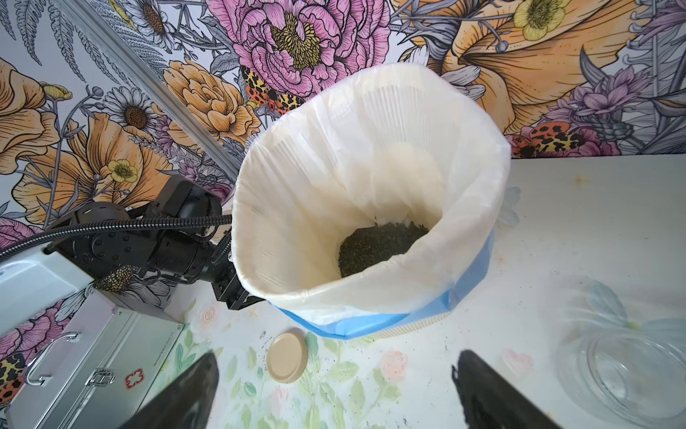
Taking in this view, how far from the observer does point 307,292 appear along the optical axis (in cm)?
18.3

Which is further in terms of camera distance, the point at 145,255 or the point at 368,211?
the point at 368,211

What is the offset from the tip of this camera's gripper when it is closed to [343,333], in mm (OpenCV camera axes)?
(5, 45, 131)

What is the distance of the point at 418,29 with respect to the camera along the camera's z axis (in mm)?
379

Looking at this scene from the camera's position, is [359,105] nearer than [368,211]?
Yes

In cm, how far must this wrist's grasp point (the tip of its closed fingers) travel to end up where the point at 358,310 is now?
10.7

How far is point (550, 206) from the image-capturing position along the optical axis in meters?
0.424

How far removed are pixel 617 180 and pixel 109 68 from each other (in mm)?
1079

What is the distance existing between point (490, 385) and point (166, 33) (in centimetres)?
75.5

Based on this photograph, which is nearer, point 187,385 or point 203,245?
point 187,385

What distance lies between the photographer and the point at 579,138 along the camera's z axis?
17.19 inches

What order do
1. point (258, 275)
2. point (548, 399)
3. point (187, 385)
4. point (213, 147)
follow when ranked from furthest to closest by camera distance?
point (213, 147) > point (548, 399) > point (258, 275) > point (187, 385)

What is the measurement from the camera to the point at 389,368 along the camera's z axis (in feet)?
1.300

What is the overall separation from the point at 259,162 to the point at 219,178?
0.624m

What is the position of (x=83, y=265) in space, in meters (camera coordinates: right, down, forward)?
(-0.282, 0.042, 0.267)

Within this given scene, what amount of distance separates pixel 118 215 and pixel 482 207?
1.287 ft

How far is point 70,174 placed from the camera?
53.9cm

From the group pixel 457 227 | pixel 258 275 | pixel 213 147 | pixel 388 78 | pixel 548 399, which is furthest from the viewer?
pixel 213 147

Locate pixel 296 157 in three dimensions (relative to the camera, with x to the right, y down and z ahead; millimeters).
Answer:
(-59, -89, 346)

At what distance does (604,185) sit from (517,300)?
0.247m

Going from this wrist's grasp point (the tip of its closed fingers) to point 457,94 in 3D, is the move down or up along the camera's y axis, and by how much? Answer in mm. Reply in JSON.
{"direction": "up", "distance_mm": 162}

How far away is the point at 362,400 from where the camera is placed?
1.275 ft

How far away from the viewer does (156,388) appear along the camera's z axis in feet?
1.788

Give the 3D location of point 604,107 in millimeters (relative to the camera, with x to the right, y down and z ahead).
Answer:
(429, -174, 385)

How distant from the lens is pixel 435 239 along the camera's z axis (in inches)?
6.33

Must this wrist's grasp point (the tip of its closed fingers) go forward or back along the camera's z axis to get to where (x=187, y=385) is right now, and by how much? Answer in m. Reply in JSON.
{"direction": "back", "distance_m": 0.021}

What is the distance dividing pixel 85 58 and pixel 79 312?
534 mm
